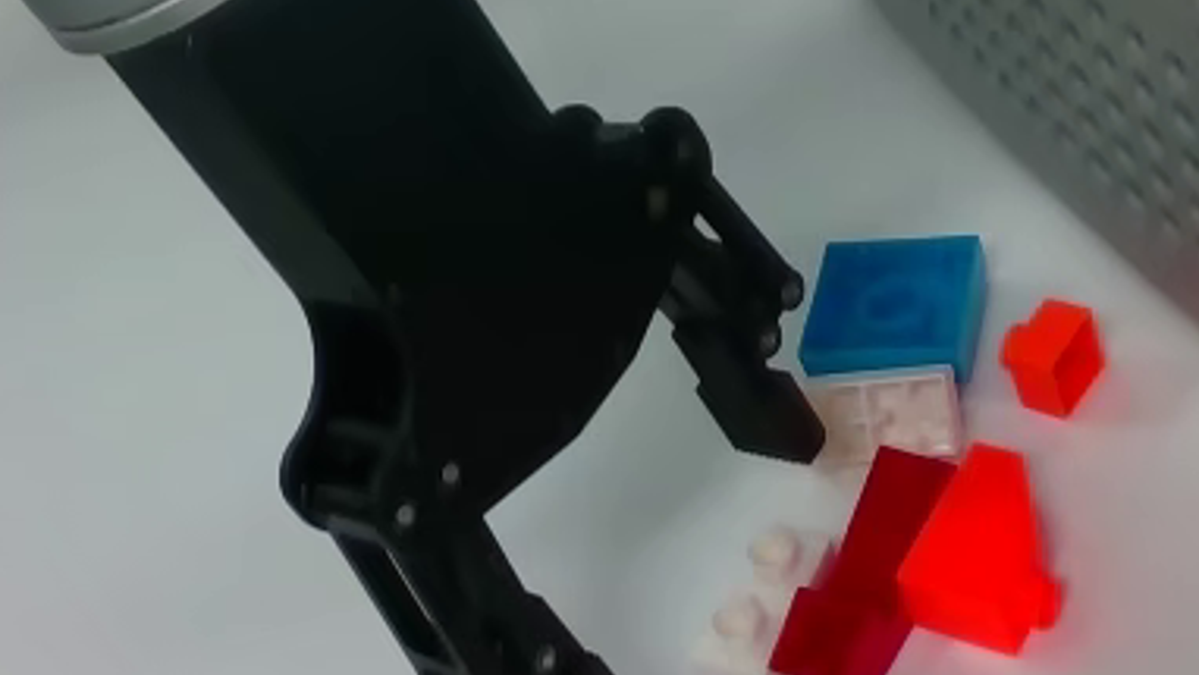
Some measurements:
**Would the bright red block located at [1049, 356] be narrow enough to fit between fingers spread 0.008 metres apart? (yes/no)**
no

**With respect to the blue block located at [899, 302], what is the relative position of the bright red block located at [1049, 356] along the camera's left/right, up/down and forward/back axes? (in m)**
right: 0.020 metres, down: 0.009 metres, back: 0.030 metres

